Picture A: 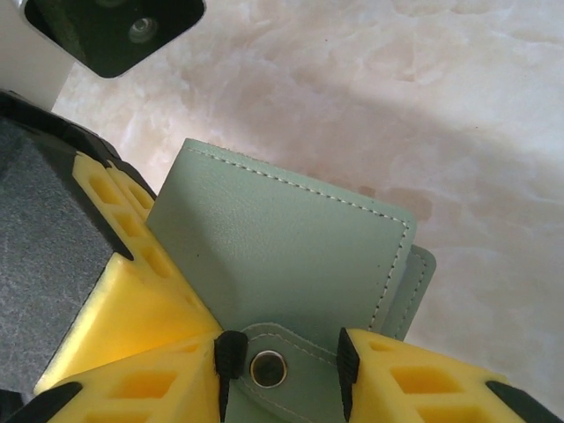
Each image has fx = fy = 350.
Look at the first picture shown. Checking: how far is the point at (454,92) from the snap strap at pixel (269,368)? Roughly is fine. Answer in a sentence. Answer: The 3D distance between the point at (454,92) and the snap strap at pixel (269,368) comes to 163 millimeters.
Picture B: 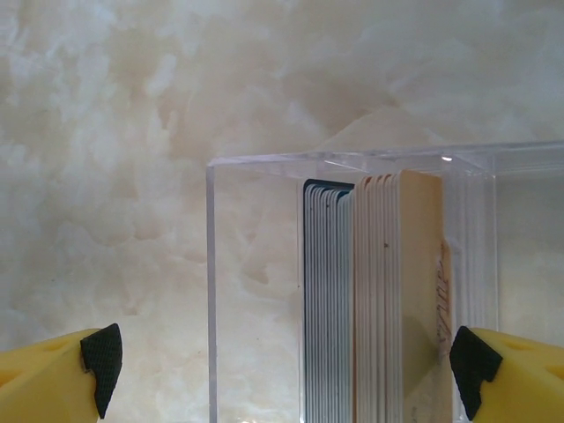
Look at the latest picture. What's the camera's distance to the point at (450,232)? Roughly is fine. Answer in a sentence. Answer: In camera coordinates, the point at (450,232) has a depth of 137 millimeters.
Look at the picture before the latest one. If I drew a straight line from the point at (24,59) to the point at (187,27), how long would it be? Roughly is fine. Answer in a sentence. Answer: As the crow flies, the point at (24,59) to the point at (187,27) is 528 millimeters.
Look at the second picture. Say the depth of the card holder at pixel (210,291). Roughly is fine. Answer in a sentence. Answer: Measured from the camera, the card holder at pixel (210,291) is 179 millimeters away.
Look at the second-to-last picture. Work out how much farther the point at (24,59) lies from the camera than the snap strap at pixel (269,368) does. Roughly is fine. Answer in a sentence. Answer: From the viewpoint, the point at (24,59) is farther than the snap strap at pixel (269,368) by approximately 404 millimeters.
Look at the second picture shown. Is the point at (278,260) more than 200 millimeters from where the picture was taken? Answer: no
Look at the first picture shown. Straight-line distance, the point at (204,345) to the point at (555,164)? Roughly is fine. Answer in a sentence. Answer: Going straight from the point at (204,345) to the point at (555,164) covers 157 millimeters.
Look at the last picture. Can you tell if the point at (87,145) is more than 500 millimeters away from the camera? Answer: no
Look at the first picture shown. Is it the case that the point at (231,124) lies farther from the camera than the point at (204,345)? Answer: yes
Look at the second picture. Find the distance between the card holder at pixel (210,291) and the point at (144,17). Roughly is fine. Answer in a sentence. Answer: Going straight from the card holder at pixel (210,291) to the point at (144,17) covers 160 millimeters.
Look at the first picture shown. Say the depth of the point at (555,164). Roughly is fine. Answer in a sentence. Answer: The distance from the camera to the point at (555,164) is 145 millimeters.
